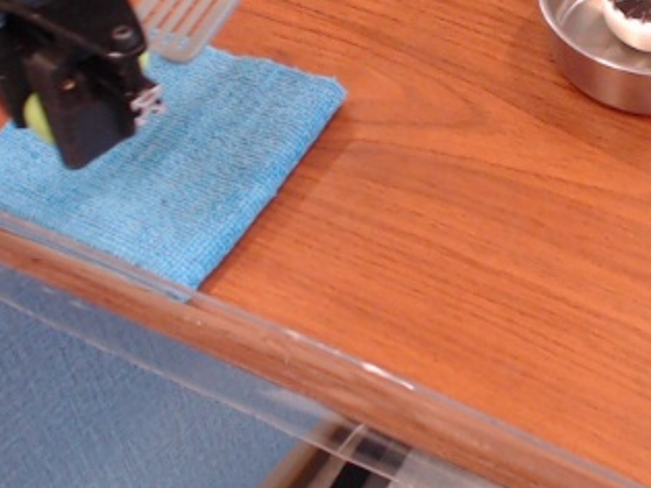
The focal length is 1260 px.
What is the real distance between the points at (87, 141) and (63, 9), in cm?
4.9
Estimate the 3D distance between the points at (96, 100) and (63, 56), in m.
0.020
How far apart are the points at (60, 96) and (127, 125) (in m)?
0.040
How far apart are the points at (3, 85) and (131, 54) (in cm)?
7.5
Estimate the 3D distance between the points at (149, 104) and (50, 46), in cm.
3.5
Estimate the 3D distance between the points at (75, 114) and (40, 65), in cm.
1.9
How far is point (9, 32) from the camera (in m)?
0.400
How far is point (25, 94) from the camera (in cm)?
41.7
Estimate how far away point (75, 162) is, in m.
0.403
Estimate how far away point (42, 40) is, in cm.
38.5
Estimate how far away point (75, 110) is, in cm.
37.9
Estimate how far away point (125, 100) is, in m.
0.367
